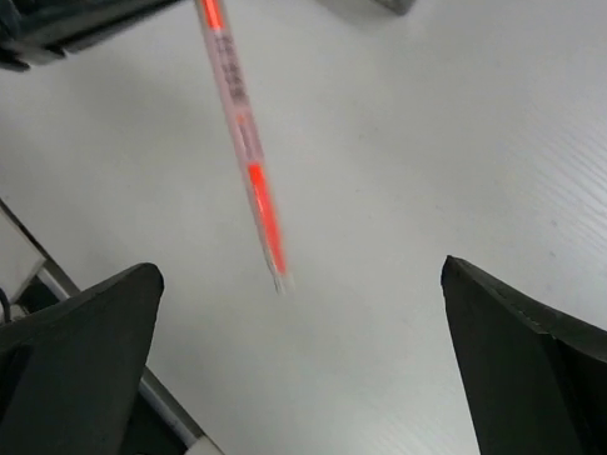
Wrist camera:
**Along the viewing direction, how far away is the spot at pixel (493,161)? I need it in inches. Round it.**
Approximately 13 in.

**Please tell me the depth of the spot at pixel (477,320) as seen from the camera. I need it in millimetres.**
Approximately 117 mm.

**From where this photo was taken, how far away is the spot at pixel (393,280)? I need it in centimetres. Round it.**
Approximately 34 cm.

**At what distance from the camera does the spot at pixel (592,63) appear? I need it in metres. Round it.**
Approximately 0.31 m.

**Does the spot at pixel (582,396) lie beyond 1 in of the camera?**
Yes.

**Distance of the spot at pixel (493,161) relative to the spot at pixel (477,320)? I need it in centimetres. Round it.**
Approximately 23 cm.

